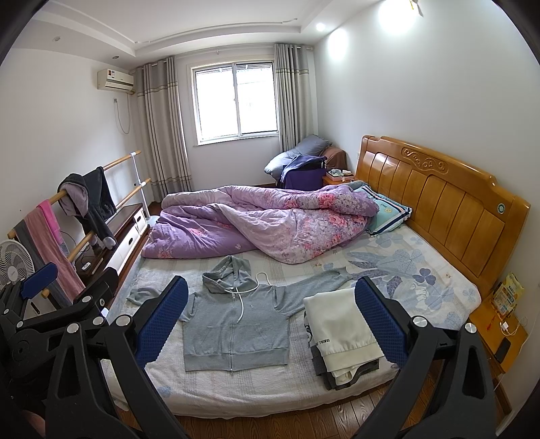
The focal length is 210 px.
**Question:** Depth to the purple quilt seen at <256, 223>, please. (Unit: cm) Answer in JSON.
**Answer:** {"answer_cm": 132}

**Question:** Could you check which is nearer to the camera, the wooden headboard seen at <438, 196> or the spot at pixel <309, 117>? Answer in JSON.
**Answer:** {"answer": "wooden headboard seen at <438, 196>"}

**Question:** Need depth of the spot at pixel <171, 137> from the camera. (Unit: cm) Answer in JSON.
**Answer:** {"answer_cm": 299}

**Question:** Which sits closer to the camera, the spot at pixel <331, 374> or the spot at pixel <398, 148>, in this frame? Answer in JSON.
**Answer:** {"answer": "spot at pixel <331, 374>"}

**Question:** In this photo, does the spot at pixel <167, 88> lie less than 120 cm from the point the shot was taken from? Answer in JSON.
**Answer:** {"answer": false}

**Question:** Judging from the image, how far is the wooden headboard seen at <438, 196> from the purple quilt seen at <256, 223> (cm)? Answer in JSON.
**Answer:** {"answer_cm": 125}

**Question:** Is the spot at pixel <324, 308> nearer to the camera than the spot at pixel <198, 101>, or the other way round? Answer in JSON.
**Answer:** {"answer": "spot at pixel <324, 308>"}

